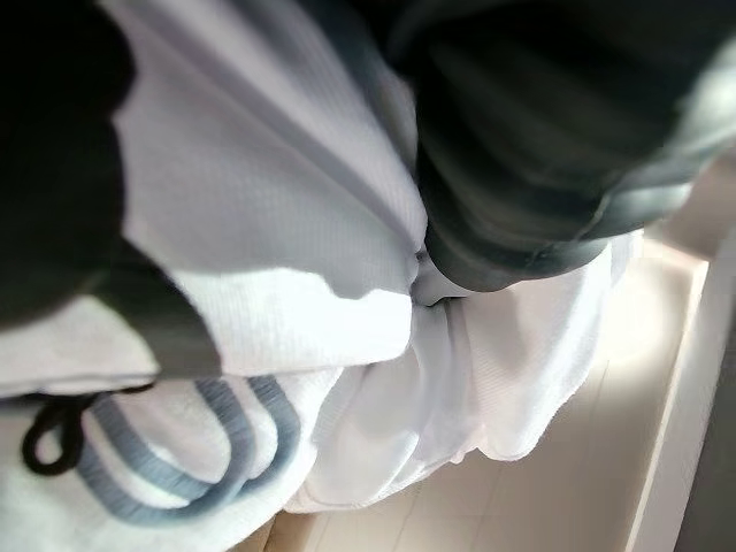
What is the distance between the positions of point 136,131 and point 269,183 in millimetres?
24

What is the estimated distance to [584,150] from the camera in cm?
4.9

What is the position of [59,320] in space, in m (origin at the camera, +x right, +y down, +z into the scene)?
(-0.057, 0.004, 0.064)

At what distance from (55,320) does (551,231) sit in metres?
0.089

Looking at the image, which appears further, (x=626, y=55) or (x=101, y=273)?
(x=101, y=273)

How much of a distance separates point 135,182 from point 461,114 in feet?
0.183

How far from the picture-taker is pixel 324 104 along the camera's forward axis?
0.177 feet

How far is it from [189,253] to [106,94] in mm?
27

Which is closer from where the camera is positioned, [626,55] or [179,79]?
[626,55]

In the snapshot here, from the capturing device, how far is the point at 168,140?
63 millimetres

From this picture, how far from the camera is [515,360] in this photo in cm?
9.9

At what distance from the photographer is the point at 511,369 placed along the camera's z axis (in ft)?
0.331

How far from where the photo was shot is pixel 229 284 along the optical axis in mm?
70

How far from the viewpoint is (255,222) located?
64mm

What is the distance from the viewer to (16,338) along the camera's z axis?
6.4 cm

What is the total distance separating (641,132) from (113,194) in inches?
3.11

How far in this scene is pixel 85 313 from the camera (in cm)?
6.5

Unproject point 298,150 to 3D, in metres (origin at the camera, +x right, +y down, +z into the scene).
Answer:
(-0.013, -0.025, 0.060)

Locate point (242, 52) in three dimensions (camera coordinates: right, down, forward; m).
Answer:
(-0.022, -0.039, 0.058)

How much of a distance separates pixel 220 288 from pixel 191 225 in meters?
0.013

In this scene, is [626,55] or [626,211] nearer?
[626,55]
